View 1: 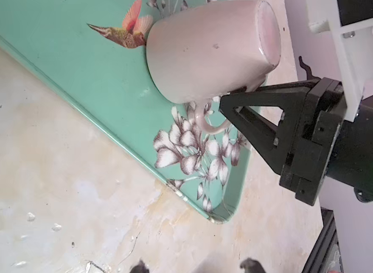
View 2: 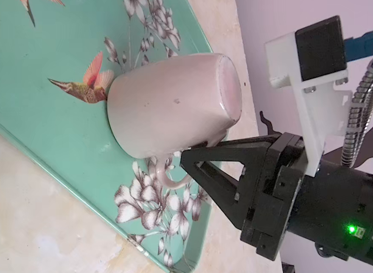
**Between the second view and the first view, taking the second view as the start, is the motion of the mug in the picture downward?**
no

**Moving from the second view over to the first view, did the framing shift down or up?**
down

